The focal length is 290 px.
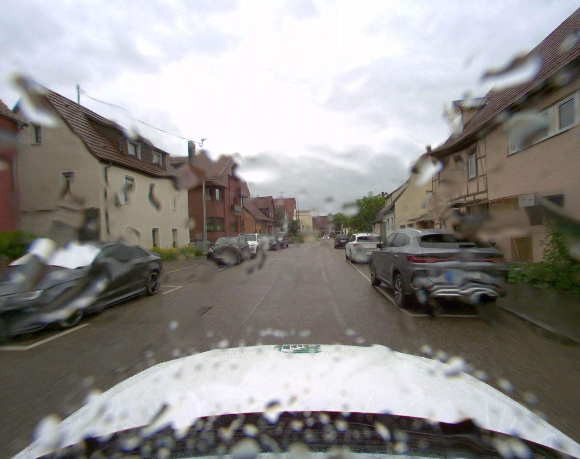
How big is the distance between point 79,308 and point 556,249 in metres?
10.2

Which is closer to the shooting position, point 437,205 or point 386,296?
point 386,296

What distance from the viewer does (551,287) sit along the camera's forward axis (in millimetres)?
7126

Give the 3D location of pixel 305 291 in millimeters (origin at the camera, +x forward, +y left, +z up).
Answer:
(8093, -439, -1711)

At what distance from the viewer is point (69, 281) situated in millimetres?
5243

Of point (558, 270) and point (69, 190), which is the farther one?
point (69, 190)

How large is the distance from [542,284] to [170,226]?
1999cm

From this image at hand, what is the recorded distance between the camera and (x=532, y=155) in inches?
376

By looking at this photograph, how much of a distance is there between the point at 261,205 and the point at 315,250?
2699 cm

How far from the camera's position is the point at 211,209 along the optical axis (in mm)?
29380

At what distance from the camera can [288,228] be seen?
78.6m

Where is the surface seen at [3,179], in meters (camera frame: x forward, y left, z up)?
(10.26, 9.98, 1.71)

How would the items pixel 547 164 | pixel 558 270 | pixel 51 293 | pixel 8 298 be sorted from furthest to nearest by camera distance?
1. pixel 547 164
2. pixel 558 270
3. pixel 51 293
4. pixel 8 298

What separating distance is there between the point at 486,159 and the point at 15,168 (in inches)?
723

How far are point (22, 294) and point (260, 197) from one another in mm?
52663

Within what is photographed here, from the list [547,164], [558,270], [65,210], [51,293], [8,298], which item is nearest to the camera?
[8,298]

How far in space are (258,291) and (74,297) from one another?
4.17m

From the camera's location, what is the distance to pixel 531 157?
9.56 metres

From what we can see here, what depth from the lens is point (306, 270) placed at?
12601mm

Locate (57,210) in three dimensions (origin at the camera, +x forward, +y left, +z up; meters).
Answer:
(14.78, 11.74, 0.94)

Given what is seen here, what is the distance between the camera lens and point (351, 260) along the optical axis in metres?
15.6

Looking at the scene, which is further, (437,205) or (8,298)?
(437,205)

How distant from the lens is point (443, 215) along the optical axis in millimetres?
17309
